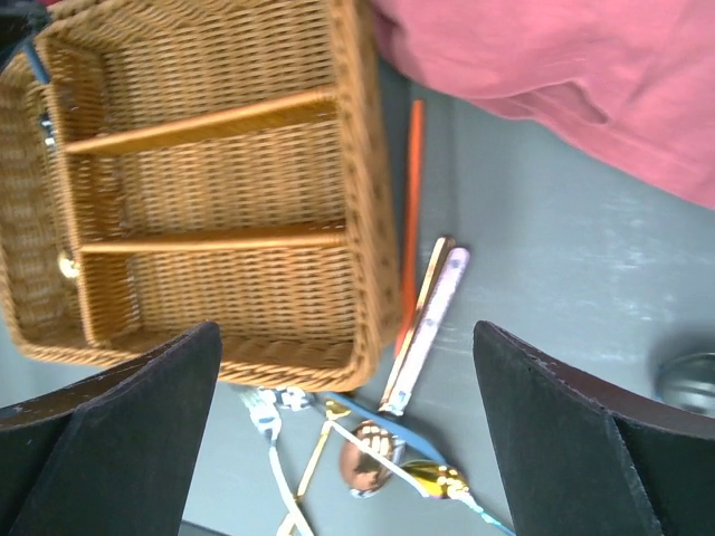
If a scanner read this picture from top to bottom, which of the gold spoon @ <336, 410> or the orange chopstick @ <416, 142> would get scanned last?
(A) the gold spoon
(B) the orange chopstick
(A) the gold spoon
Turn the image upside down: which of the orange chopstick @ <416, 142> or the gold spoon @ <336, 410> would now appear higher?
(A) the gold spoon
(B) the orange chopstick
(A) the gold spoon
